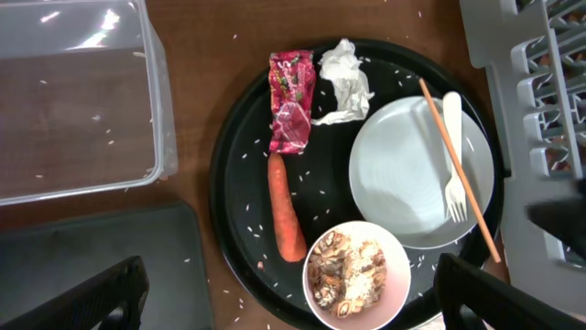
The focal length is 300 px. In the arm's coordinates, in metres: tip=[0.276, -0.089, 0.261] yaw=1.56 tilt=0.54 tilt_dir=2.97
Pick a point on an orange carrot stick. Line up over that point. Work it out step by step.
Orange carrot stick: pixel (286, 206)
Where the gripper would land: (272, 212)
Gap right in the image ≈ 0.016 m
Gap up in the image ≈ 0.006 m
Image right, in the arm's axes = (cos(yaw), sin(yaw)) = (cos(1.56), sin(1.56)) = (0.011, 1.000)
Image up, in the arm's axes = (-sin(yaw), cos(yaw)) = (-1.000, 0.011)
Move = gap right × image right + gap up × image up = 0.016 × (0.011, 1.000) + 0.006 × (-1.000, 0.011) = (-0.006, 0.016) m
Target = tip + move = (0.276, -0.089) + (-0.006, 0.016) = (0.270, -0.073) m
Distance to move = √((-0.006)² + 0.016²) = 0.017 m
Already lined up (within 0.02 m)? 0.017 < 0.02, so yes
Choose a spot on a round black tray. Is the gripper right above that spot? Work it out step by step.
Round black tray: pixel (233, 184)
Where the gripper would land: (272, 212)
Gap right in the image ≈ -0.046 m
Gap up in the image ≈ 0.032 m
Image right, in the arm's axes = (cos(yaw), sin(yaw)) = (cos(1.56), sin(1.56)) = (0.011, 1.000)
Image up, in the arm's axes = (-sin(yaw), cos(yaw)) = (-1.000, 0.011)
Move = gap right × image right + gap up × image up = -0.046 × (0.011, 1.000) + 0.032 × (-1.000, 0.011) = (-0.033, -0.046) m
Target = tip + move = (0.276, -0.089) + (-0.033, -0.046) = (0.243, -0.135) m
Distance to move = √((-0.033)² + (-0.046)²) = 0.057 m
Lined up (within 0.02 m)? 0.057 ≥ 0.02, so no
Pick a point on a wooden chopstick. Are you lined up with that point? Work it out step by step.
Wooden chopstick: pixel (458, 165)
Where the gripper would land: (272, 212)
Gap right in the image ≈ 0.225 m
Gap up in the image ≈ 0.056 m
Image right, in the arm's axes = (cos(yaw), sin(yaw)) = (cos(1.56), sin(1.56)) = (0.011, 1.000)
Image up, in the arm's axes = (-sin(yaw), cos(yaw)) = (-1.000, 0.011)
Move = gap right × image right + gap up × image up = 0.225 × (0.011, 1.000) + 0.056 × (-1.000, 0.011) = (-0.054, 0.226) m
Target = tip + move = (0.276, -0.089) + (-0.054, 0.226) = (0.222, 0.137) m
Distance to move = √((-0.054)² + 0.226²) = 0.232 m
Lined up (within 0.02 m)? 0.232 ≥ 0.02, so no
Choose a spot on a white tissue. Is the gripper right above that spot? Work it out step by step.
White tissue: pixel (343, 81)
Where the gripper would land: (272, 212)
Gap right in the image ≈ 0.085 m
Gap up in the image ≈ 0.158 m
Image right, in the arm's axes = (cos(yaw), sin(yaw)) = (cos(1.56), sin(1.56)) = (0.011, 1.000)
Image up, in the arm's axes = (-sin(yaw), cos(yaw)) = (-1.000, 0.011)
Move = gap right × image right + gap up × image up = 0.085 × (0.011, 1.000) + 0.158 × (-1.000, 0.011) = (-0.157, 0.087) m
Target = tip + move = (0.276, -0.089) + (-0.157, 0.087) = (0.119, -0.002) m
Distance to move = √((-0.157)² + 0.087²) = 0.179 m
Lined up (within 0.02 m)? 0.179 ≥ 0.02, so no
